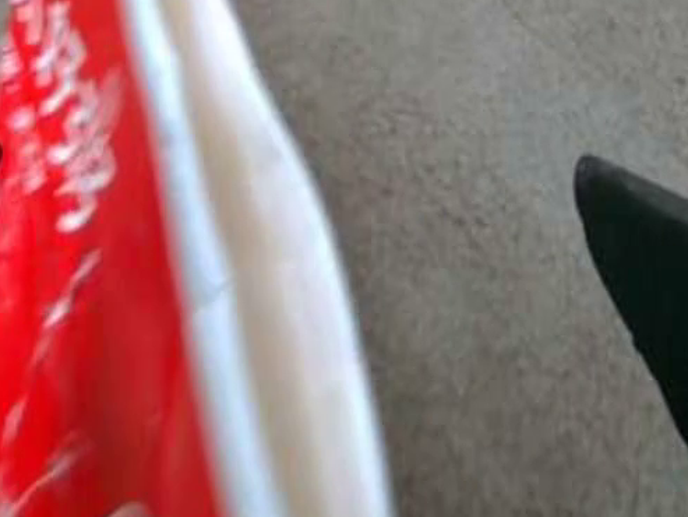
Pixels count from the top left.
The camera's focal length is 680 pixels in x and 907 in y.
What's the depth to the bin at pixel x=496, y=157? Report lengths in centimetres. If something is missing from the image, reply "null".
null

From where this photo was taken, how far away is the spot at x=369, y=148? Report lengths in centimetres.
21.1

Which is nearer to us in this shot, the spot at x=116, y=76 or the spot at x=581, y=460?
spot at x=116, y=76

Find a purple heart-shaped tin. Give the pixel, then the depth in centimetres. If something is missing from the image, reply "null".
null

